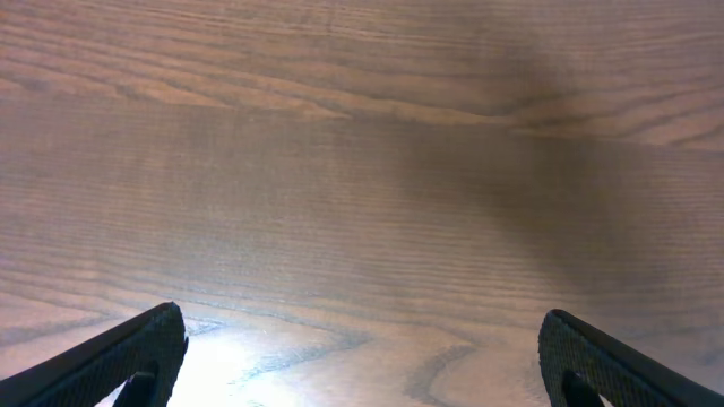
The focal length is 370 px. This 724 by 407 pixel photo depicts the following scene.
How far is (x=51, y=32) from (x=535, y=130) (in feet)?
1.453

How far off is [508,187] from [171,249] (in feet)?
0.921

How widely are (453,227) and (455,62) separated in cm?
15.1

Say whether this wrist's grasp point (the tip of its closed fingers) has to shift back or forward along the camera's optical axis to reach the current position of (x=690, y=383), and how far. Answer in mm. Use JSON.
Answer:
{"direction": "back", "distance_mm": 34}

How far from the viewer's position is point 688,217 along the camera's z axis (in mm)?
308

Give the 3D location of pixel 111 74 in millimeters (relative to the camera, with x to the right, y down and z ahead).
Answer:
(-219, -113, 322)

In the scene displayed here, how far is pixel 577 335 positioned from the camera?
80mm

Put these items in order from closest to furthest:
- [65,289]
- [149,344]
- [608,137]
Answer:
[149,344]
[65,289]
[608,137]

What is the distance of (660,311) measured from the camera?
29.1 cm

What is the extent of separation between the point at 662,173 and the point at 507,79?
15.6 cm

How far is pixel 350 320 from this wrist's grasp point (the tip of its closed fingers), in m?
0.197

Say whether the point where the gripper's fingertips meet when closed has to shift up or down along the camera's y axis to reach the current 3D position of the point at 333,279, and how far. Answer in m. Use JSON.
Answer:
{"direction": "down", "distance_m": 0.027}

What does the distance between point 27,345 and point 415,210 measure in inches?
12.35

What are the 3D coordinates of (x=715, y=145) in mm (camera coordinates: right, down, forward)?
(316, -50, 322)

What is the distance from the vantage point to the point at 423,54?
0.333m

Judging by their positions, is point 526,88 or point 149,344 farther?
point 526,88

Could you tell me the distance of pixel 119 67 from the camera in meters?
0.324

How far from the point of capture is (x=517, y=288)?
292 mm

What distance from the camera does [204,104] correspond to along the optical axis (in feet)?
1.043

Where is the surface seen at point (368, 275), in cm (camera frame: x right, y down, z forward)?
(0.8, 5.8, 29.1)

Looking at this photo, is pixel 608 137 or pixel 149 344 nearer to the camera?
pixel 149 344

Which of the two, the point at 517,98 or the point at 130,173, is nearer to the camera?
the point at 130,173

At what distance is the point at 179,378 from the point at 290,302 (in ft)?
0.319

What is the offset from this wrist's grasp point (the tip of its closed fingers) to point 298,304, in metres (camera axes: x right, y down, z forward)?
(-0.047, 0.045, 0.190)

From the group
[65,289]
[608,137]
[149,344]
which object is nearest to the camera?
[149,344]

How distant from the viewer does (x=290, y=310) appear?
284 mm

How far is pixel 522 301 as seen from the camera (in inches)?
11.40
